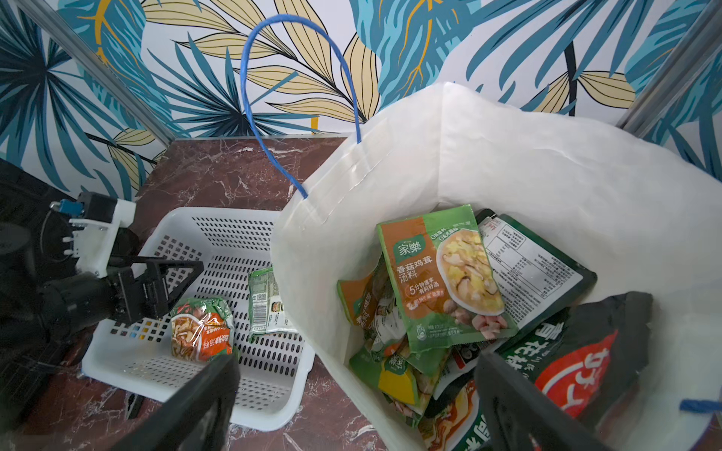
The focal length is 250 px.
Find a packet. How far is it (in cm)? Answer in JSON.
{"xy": [449, 303], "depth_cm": 28.4}
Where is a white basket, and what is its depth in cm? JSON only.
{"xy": [224, 237], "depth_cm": 50.5}
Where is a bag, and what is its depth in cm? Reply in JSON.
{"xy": [602, 191], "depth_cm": 22.7}
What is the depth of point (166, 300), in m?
0.32
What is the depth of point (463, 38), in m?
0.46
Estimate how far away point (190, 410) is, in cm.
7.1
